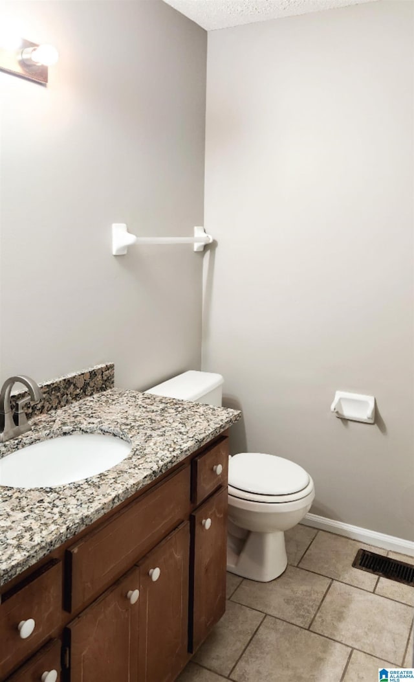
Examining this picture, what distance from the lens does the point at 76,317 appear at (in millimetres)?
1895

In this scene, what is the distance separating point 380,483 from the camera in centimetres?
246

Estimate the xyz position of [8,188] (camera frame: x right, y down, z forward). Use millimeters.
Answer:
(-574, -440, 1571)

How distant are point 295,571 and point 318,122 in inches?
76.1

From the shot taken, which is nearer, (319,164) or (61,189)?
(61,189)

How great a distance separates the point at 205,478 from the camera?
1.65 metres

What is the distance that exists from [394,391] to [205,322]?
98 centimetres

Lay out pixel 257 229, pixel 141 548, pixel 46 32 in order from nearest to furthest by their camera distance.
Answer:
1. pixel 141 548
2. pixel 46 32
3. pixel 257 229

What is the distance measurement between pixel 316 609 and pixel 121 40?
224 cm

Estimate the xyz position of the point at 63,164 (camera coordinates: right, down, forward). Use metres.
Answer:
(-0.47, -0.57, 1.76)

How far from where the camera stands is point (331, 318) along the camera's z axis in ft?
8.07

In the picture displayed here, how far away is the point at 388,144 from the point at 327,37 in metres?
0.53

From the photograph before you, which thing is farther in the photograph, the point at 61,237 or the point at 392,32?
the point at 392,32

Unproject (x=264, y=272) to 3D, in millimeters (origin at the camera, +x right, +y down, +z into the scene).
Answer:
(274, -329, 2602)

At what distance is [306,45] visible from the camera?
2344mm

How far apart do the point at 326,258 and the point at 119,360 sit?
1.03m

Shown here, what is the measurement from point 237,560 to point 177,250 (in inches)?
54.4

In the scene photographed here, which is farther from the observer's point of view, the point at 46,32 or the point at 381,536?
the point at 381,536

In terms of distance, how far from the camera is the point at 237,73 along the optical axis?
2.52 m

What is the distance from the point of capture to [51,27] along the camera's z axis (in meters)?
1.67

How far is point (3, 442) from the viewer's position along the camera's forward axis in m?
1.49

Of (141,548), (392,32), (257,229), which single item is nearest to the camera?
(141,548)

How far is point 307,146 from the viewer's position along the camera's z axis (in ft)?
7.91
